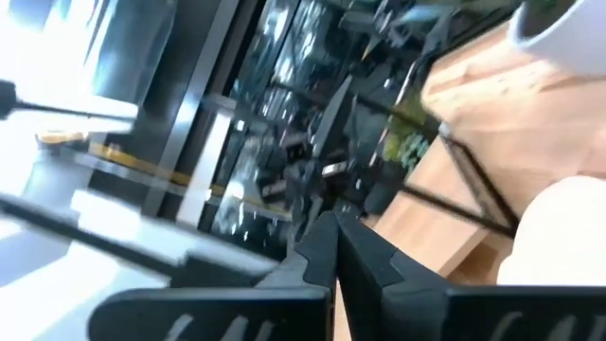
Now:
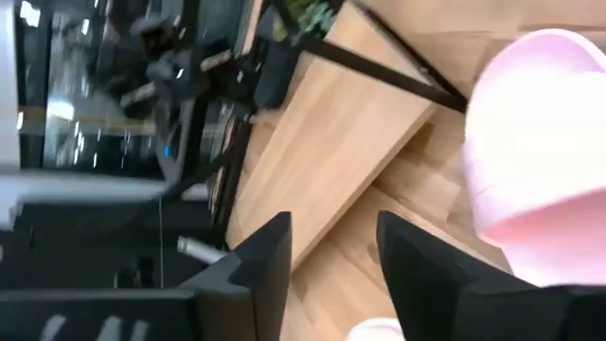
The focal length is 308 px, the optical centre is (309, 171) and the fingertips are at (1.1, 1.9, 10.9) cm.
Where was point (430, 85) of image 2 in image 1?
[481, 215]
